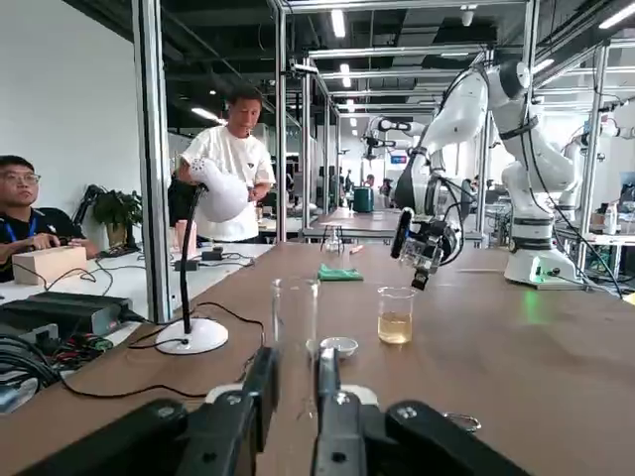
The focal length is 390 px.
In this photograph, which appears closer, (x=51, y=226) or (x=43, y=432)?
(x=43, y=432)

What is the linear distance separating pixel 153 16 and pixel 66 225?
1.51 meters

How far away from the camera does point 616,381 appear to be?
0.61 metres

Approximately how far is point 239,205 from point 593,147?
2908 millimetres

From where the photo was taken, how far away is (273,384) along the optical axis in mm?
140

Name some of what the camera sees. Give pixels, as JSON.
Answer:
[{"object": "clear test tube", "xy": [295, 317]}]

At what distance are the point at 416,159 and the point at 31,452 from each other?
0.82 metres

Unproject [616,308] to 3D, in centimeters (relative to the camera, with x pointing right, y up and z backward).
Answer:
(75.8, -16.7, -97.3)

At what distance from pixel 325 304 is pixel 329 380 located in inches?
34.95

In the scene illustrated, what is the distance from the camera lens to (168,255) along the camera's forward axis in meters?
0.85

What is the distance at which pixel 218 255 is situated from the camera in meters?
1.63

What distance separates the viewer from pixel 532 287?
3.861 feet

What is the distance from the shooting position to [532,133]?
1.10m

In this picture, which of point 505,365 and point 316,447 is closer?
point 316,447

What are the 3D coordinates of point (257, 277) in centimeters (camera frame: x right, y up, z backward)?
(-20.7, -11.3, -129.4)

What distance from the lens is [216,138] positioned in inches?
79.73

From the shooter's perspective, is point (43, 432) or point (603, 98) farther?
point (603, 98)

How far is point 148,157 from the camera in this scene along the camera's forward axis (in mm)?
794
